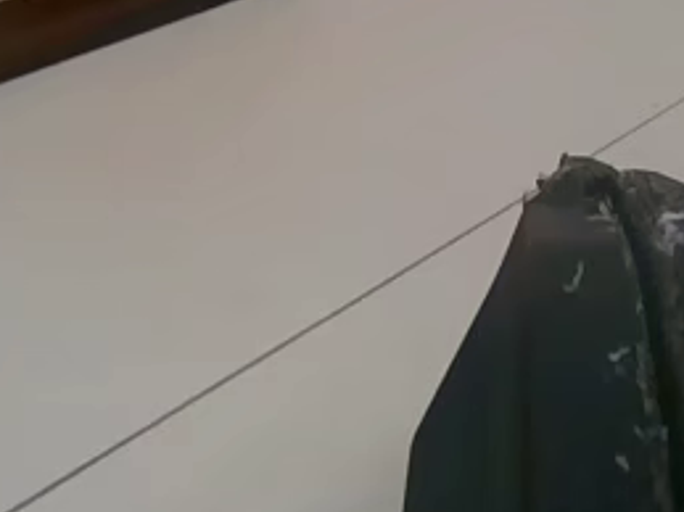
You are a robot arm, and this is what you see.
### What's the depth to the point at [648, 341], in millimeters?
The point at [648, 341] sits about 68 millimeters away.

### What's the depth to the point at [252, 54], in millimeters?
The point at [252, 54] sits about 417 millimeters away.

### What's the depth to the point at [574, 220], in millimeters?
The point at [574, 220] sits about 79 millimeters away.

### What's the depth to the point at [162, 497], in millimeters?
The point at [162, 497] sits about 288 millimeters away.

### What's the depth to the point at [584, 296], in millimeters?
The point at [584, 296] sits about 70 millimeters away.

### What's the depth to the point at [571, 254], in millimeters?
The point at [571, 254] sits about 74 millimeters away.

